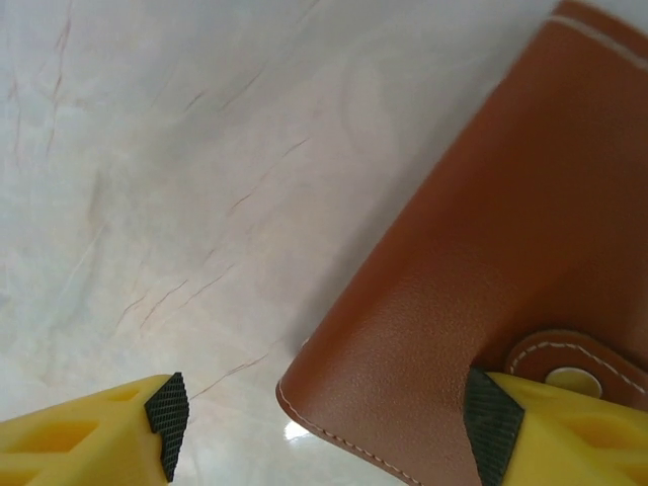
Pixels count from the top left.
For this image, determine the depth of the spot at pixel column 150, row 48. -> 9.6 centimetres.
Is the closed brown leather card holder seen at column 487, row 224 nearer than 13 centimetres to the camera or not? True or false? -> True.
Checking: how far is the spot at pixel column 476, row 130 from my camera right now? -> 7.9 centimetres.
